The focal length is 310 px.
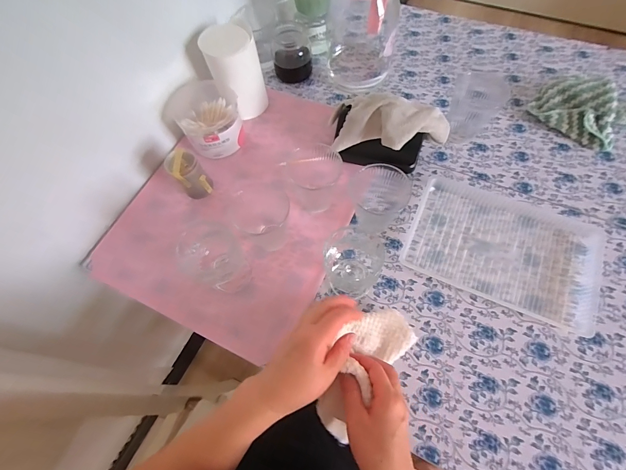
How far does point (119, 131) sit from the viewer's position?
483mm

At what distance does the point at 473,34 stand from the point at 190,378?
1.125m

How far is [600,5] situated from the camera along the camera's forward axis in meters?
1.410

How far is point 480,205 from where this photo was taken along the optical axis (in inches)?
18.57

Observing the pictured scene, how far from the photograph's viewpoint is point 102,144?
0.459 metres

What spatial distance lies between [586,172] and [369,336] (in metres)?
0.441

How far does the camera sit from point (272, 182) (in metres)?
0.513

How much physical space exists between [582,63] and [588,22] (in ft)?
4.485

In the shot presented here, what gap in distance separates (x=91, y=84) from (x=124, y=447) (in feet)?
1.605

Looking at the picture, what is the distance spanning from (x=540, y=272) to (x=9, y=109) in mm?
650

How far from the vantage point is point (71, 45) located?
1.181 ft

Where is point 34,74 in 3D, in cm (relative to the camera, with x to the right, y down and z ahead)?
(-29.0, -16.7, 31.9)

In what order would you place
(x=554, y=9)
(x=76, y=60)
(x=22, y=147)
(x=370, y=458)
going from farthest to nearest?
1. (x=554, y=9)
2. (x=76, y=60)
3. (x=22, y=147)
4. (x=370, y=458)

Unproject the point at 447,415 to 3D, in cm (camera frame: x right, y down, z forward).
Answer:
(15.9, 21.3, 36.2)

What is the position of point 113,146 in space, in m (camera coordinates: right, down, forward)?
(-0.313, -0.139, 0.480)

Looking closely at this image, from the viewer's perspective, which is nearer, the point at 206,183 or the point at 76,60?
the point at 76,60

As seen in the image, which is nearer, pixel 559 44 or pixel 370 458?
pixel 370 458

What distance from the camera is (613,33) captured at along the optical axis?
57.19 inches

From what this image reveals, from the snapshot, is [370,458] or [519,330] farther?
[519,330]

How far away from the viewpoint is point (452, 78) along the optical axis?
593 millimetres

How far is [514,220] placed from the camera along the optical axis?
457 mm

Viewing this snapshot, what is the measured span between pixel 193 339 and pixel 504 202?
82.5cm

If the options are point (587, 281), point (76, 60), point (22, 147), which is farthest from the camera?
point (587, 281)
